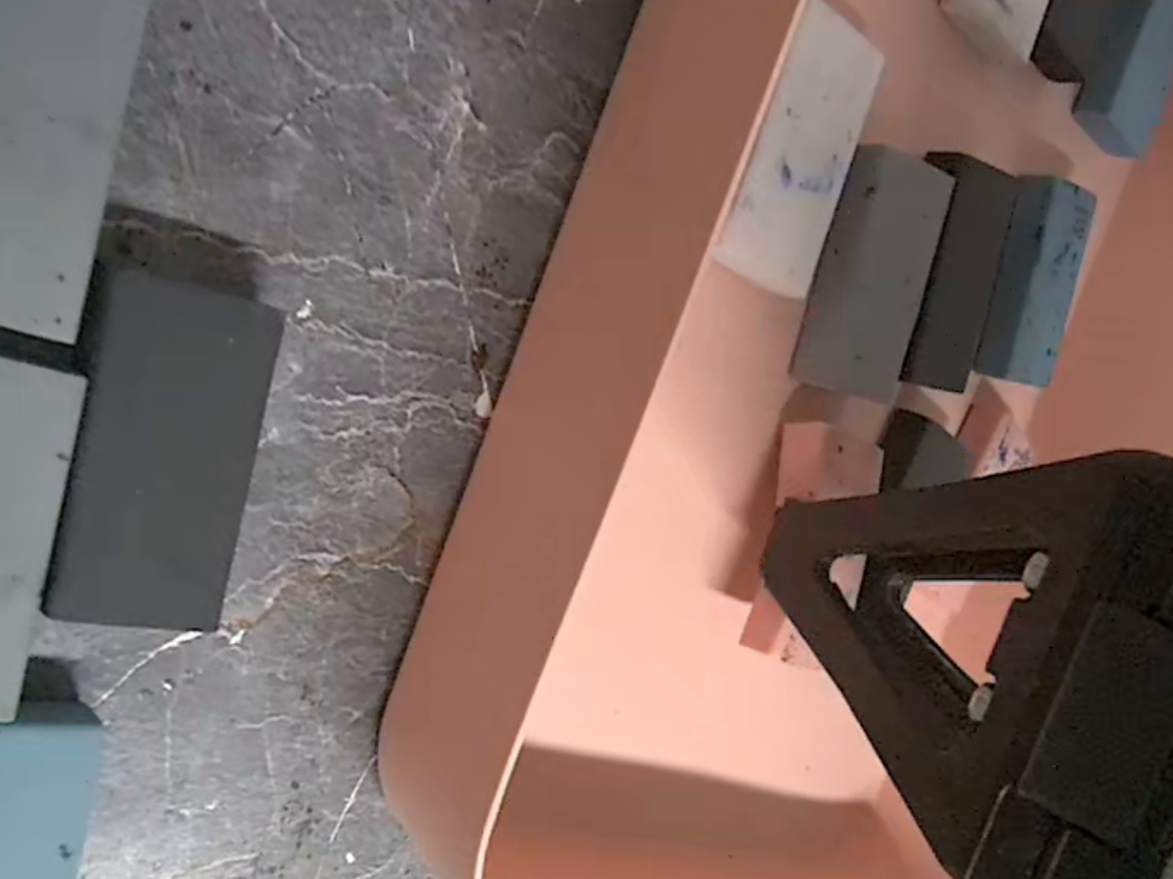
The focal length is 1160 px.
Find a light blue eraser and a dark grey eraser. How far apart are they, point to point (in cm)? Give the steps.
Light blue eraser: pixel (1129, 78), depth ≈ 26.7 cm
Dark grey eraser: pixel (178, 350), depth ≈ 15.1 cm
Offset in the image plane ≈ 20.2 cm
Depth offset = 26.7 - 15.1 = 11.6 cm
Distance = √(offset in the image plane² + depth offset²) = √(20.2² + 11.6²) = 23.3 cm
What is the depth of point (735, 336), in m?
0.223
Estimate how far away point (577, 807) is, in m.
0.237
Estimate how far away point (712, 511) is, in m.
0.235
